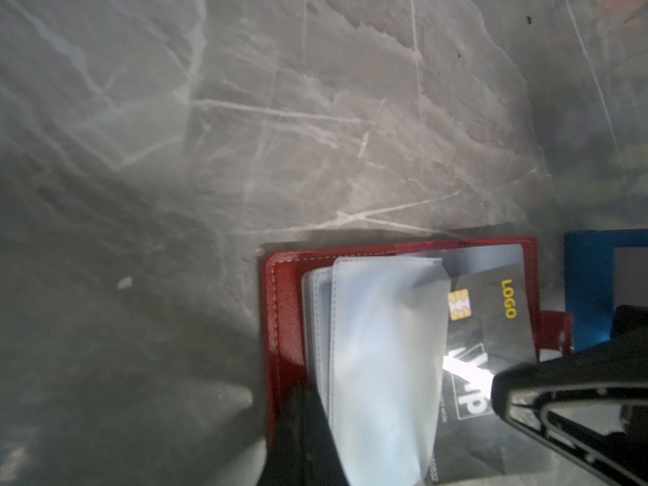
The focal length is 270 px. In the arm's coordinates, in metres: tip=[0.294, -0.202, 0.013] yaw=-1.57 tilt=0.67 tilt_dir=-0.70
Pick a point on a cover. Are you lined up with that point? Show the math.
Cover: at (288, 303)
Spot straight below the gripper: (299, 396)
Error right in the picture ≈ -0.005 m
Error up in the picture ≈ 0.033 m
Picture right, in the arm's axes = (cos(yaw), sin(yaw)) = (cos(-1.57), sin(-1.57)) = (0.001, -1.000)
Picture up, in the arm's axes = (-sin(yaw), cos(yaw)) = (1.000, 0.001)
Move = error right × picture right + error up × picture up = -0.005 × (0.001, -1.000) + 0.033 × (1.000, 0.001) = (0.033, 0.005) m
New position = tip + move = (0.294, -0.202) + (0.033, 0.005) = (0.327, -0.197) m
Length of the move = √(0.033² + 0.005²) = 0.033 m
Lined up (within 0.02 m)? 0.033 ≥ 0.02, so no
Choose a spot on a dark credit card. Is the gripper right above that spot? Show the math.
Dark credit card: at (490, 312)
Spot straight below the gripper: (299, 396)
Error right in the picture ≈ 0.092 m
Error up in the picture ≈ 0.022 m
Picture right, in the arm's axes = (cos(yaw), sin(yaw)) = (cos(-1.57), sin(-1.57)) = (0.001, -1.000)
Picture up, in the arm's axes = (-sin(yaw), cos(yaw)) = (1.000, 0.001)
Move = error right × picture right + error up × picture up = 0.092 × (0.001, -1.000) + 0.022 × (1.000, 0.001) = (0.022, -0.092) m
New position = tip + move = (0.294, -0.202) + (0.022, -0.092) = (0.316, -0.294) m
Length of the move = √(0.022² + (-0.092)²) = 0.095 m
Lined up (within 0.02 m)? 0.095 ≥ 0.02, so no
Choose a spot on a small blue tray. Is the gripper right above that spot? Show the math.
Small blue tray: at (587, 286)
Spot straight below the gripper: (299, 396)
Error right in the picture ≈ 0.223 m
Error up in the picture ≈ 0.025 m
Picture right, in the arm's axes = (cos(yaw), sin(yaw)) = (cos(-1.57), sin(-1.57)) = (0.001, -1.000)
Picture up, in the arm's axes = (-sin(yaw), cos(yaw)) = (1.000, 0.001)
Move = error right × picture right + error up × picture up = 0.223 × (0.001, -1.000) + 0.025 × (1.000, 0.001) = (0.025, -0.223) m
New position = tip + move = (0.294, -0.202) + (0.025, -0.223) = (0.319, -0.425) m
Length of the move = √(0.025² + (-0.223)²) = 0.224 m
Lined up (within 0.02 m)? 0.224 ≥ 0.02, so no
